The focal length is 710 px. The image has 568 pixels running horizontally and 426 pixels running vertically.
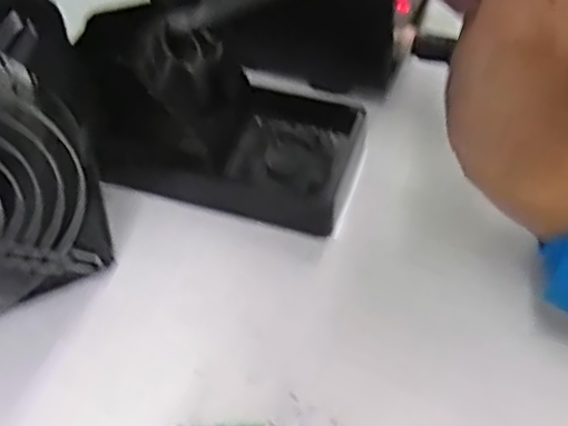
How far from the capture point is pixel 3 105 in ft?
0.743

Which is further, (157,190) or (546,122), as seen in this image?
(157,190)

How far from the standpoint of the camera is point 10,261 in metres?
0.278

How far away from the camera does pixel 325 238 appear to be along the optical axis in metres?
0.338

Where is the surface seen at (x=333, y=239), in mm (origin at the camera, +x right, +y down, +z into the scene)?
(24, 13, 338)

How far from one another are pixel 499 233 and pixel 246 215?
118mm

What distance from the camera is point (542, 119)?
266mm

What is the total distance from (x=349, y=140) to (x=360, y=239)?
58 millimetres

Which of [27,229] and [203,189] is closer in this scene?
[27,229]

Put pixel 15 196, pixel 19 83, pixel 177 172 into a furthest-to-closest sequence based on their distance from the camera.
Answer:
pixel 177 172 > pixel 15 196 > pixel 19 83

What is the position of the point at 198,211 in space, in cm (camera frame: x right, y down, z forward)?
(-4.2, -0.1, 34.7)

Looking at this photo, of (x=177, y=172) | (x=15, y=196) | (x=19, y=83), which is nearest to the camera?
(x=19, y=83)

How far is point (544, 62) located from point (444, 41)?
12.2 centimetres

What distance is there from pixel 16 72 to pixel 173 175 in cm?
12.1

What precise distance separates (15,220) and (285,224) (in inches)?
5.05

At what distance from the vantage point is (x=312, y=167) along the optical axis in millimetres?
359

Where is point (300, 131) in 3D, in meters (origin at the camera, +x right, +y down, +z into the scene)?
(0.008, -0.042, 0.372)

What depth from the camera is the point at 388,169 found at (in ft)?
1.217

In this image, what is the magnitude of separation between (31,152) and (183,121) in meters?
0.090

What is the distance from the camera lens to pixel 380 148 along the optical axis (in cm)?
37.9

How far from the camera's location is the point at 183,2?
35.5cm

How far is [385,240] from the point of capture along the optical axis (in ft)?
1.119

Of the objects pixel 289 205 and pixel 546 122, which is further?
pixel 289 205
